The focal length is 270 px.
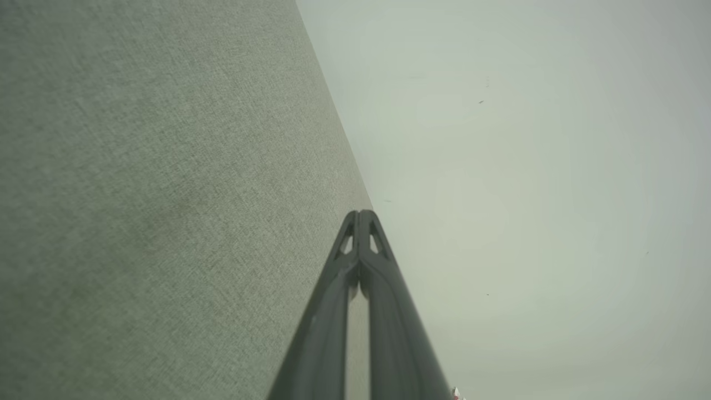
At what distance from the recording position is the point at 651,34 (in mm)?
375
